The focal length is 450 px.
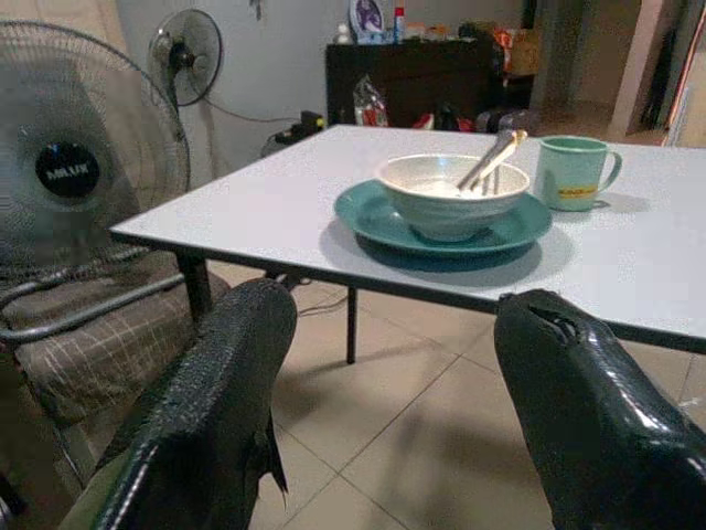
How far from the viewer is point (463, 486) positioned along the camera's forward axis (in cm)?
93.3

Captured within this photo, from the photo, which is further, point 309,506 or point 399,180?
point 309,506

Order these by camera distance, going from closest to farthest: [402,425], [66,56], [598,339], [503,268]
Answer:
[598,339] → [503,268] → [66,56] → [402,425]

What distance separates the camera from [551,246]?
0.465 metres

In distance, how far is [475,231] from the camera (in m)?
0.450

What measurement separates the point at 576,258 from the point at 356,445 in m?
0.757

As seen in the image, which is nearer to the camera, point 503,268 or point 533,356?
point 533,356

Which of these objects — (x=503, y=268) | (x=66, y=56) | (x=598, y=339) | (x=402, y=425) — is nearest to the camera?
(x=598, y=339)

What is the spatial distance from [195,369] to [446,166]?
1.589ft

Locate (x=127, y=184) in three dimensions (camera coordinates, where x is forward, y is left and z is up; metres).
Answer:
(0.840, 0.429, 0.156)

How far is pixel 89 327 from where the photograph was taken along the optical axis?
0.814 meters

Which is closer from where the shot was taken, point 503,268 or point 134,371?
point 503,268

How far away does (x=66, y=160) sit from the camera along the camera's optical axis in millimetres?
757

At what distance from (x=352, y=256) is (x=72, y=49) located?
26.47 inches

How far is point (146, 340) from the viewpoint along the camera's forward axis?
0.837m

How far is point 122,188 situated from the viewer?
0.836 metres

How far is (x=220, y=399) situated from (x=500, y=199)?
38.0 cm

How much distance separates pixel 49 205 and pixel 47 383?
296 millimetres

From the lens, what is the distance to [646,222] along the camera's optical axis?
20.56 inches

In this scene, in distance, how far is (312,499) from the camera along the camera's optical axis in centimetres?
92.9

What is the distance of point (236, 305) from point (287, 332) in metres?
0.019

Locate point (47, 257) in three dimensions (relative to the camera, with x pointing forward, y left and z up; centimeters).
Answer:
(83.6, 57.6, 1.9)

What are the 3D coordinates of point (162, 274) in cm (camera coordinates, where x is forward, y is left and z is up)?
(97.2, 41.8, -1.4)
